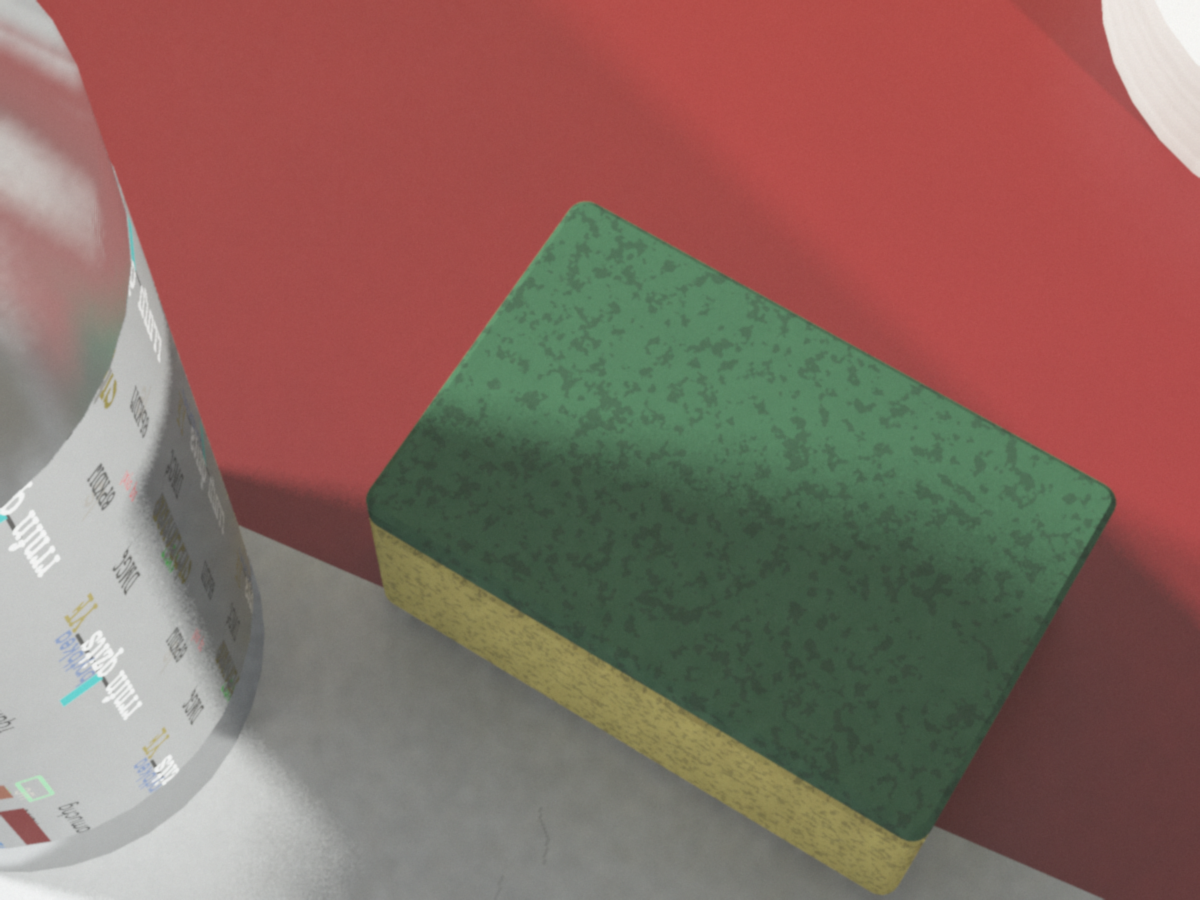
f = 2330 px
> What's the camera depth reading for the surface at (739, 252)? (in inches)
15.2
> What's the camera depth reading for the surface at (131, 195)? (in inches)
15.3
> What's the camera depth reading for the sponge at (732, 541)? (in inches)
12.7
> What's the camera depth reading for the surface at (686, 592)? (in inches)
12.6
